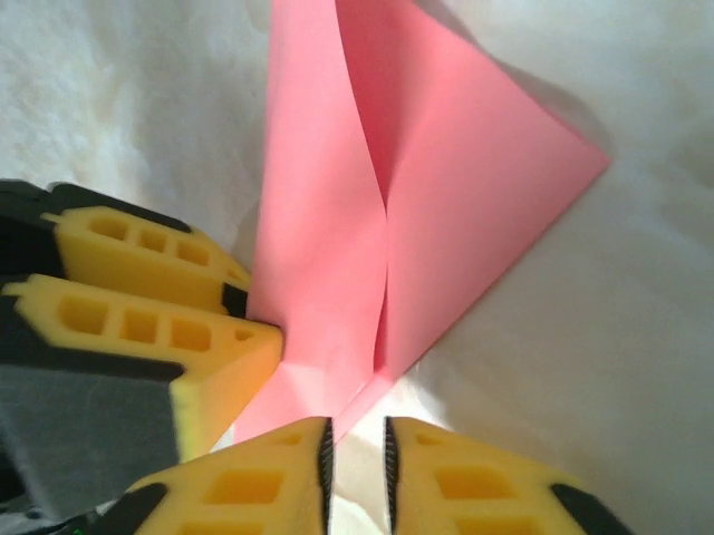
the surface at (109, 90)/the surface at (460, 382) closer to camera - the surface at (460, 382)
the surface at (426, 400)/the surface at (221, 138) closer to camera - the surface at (426, 400)
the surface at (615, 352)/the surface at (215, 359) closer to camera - the surface at (615, 352)
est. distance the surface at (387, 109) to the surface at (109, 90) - 16.5 cm
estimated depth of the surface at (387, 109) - 8.8 cm
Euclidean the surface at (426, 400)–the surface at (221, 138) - 10.1 cm
